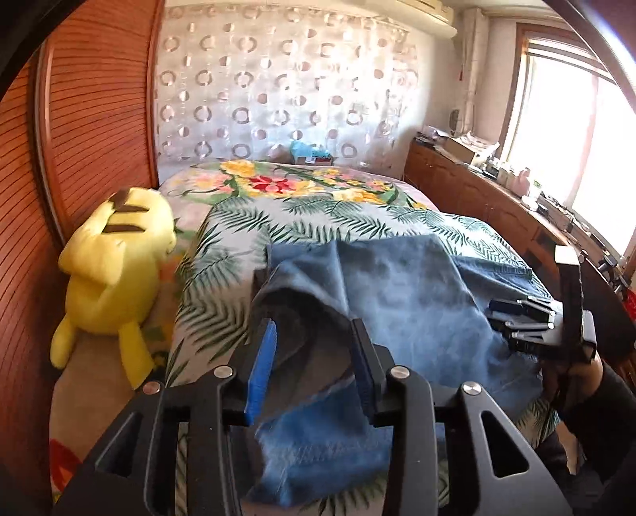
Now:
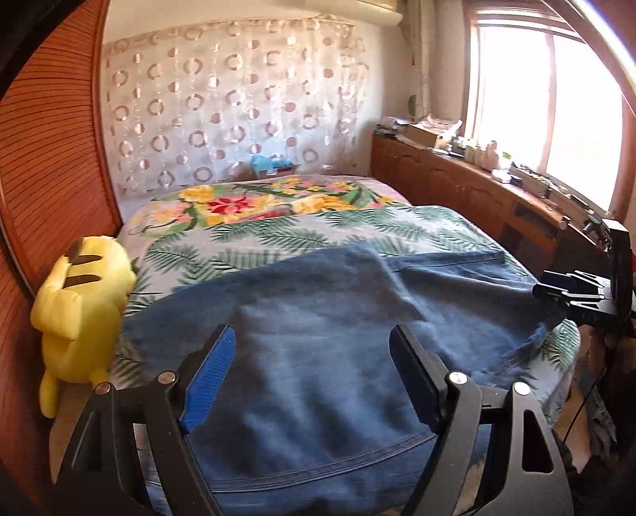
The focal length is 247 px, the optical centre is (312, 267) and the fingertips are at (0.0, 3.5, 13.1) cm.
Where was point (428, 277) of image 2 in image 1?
[477, 276]
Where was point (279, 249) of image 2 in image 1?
[350, 229]
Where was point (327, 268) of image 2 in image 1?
[409, 253]
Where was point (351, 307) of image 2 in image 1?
[426, 289]
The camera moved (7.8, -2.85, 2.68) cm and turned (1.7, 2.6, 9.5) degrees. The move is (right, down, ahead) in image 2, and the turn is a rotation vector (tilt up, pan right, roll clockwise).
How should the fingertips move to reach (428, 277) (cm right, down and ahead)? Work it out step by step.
Match in image 1: (477, 276)
Lens distortion: too large to triangulate
Estimated depth ≈ 28.0 cm
Right of the camera ≈ 14.4 cm
Down from the camera ≈ 1.2 cm
Offset = (right, down, depth) − fingertips = (14.4, 1.2, 28.0) − (0.0, 3.5, 13.1) = (14.4, -2.3, 14.9) cm
Is that point where the fingertips would close? no
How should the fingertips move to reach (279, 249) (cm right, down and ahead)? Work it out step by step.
Match in image 1: (350, 229)
Lens distortion: small
Without the rotation = (350, 229) rotated by (-1.7, -2.6, -9.5) degrees = (332, 232)
Disparity in x = 332 − 279 = 53 px
Pixels from centre = 332 − 312 = 20 px
Depth = (focal length × move right − pixels from centre × move ahead) / disparity = (247 × 7.8 − 20 × 2.68) / 53 = (1926.6 − 53.6) / 53 = 1873 / 53 = 35.3 cm
Right of the camera = (x − centre x) × depth / focal length = (279 − 312) × 35.3 / 247 = -4.7 cm
Down from the camera = (y − centre y) × depth / focal length = (249 − 267) × 35.3 / 247 = -2.6 cm
Offset = (right, down, depth) − fingertips = (-4.7, -2.6, 35.3) − (0.0, 3.5, 13.1) = (-4.7, -6.1, 22.2) cm
Is that point where the fingertips would close? no
